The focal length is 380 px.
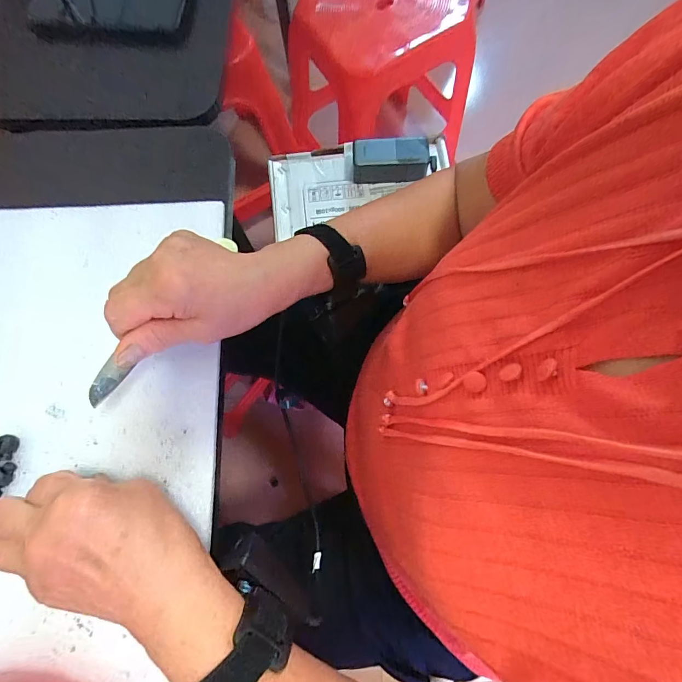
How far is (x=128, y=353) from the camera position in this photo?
0.27 meters

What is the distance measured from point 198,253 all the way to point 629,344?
0.26 metres

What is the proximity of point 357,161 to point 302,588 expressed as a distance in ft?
2.11

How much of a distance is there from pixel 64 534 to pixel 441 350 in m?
0.25

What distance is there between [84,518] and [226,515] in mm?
828

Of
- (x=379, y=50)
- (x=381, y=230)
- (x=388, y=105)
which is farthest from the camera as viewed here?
(x=388, y=105)

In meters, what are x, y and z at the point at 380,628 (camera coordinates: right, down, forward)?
(0.042, 0.309, 0.408)

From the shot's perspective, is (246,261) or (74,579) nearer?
(74,579)

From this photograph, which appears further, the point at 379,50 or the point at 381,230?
the point at 379,50

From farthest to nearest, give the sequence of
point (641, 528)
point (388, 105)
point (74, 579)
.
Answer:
point (388, 105) > point (74, 579) > point (641, 528)

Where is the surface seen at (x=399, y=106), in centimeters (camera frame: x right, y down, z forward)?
(18.6, -74.8, 121.3)

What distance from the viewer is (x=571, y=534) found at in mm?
171

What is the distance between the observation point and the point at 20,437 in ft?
0.99

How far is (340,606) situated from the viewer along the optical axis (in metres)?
0.43

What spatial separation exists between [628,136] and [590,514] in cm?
18.4

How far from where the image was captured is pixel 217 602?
220mm

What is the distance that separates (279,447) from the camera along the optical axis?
1.03 meters

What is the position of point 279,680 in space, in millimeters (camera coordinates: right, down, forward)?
(-34, 190, 213)

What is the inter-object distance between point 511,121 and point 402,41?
1.40 metres

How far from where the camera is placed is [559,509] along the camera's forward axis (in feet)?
0.58

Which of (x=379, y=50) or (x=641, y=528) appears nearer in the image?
(x=641, y=528)

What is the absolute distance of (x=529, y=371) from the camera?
0.21 metres

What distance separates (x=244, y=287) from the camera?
276mm
